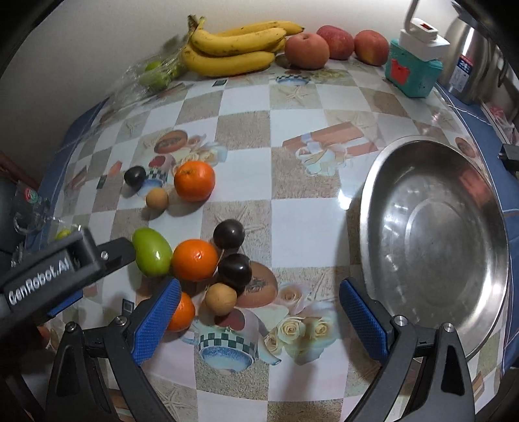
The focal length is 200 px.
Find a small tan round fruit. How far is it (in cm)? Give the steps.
Location: (220, 296)
Opposite edges: (206, 292), (234, 306)
Size in the image = sqrt((234 - 206)^2 + (306 - 292)^2) = 31 px
Real size: about 2.3 cm
Distance from the camera = focal length * real size / size in the image = 200 * 2.3 / 31 = 14.8 cm
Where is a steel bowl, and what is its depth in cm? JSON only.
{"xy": [411, 218], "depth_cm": 15.2}
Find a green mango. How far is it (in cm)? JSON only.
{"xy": [154, 252], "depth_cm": 14.9}
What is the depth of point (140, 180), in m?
0.20
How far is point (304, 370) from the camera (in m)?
0.13
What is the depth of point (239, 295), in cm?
15.8
